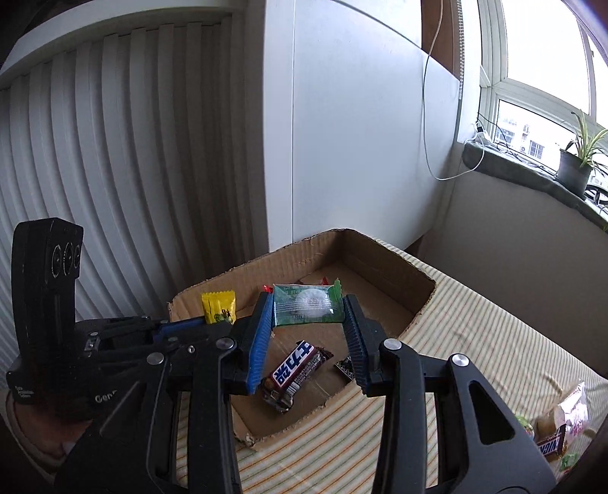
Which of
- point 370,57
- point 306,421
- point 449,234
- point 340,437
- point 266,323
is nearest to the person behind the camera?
point 266,323

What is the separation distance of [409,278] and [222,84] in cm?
34.5

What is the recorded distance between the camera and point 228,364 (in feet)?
0.231

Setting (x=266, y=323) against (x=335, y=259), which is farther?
(x=335, y=259)

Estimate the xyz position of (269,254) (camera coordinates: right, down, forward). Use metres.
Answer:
(-0.043, 0.017, 0.278)

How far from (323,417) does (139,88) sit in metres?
0.421

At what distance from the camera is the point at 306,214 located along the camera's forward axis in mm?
303

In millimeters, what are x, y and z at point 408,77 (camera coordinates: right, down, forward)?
(184, -290, 314)

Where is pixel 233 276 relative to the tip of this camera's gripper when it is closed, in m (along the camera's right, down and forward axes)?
(-0.081, 0.004, 0.125)

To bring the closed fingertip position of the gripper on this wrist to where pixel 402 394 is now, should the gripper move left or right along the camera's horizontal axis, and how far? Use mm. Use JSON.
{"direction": "right", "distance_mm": 26}

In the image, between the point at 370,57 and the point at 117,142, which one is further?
the point at 370,57

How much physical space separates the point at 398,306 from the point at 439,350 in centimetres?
8.3

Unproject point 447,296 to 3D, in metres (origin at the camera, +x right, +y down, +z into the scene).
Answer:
(0.215, 0.086, 0.299)

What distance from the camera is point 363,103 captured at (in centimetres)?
27.8

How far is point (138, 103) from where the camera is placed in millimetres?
202

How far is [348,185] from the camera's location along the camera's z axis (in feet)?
1.102

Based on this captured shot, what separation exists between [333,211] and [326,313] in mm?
241

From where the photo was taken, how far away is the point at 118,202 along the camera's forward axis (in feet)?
0.806

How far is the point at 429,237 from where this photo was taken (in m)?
0.762

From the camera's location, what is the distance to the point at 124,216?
26.0 centimetres

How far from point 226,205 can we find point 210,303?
0.216m

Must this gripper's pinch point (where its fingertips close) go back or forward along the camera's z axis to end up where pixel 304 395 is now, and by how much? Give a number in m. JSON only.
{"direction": "forward", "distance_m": 0.057}

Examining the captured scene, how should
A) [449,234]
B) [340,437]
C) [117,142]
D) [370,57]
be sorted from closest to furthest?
[340,437] < [117,142] < [370,57] < [449,234]

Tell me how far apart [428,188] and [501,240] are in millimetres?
311

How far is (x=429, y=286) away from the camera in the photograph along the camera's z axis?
24.5 centimetres

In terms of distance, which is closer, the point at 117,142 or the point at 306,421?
the point at 306,421

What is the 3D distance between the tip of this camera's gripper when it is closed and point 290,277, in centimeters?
18.4
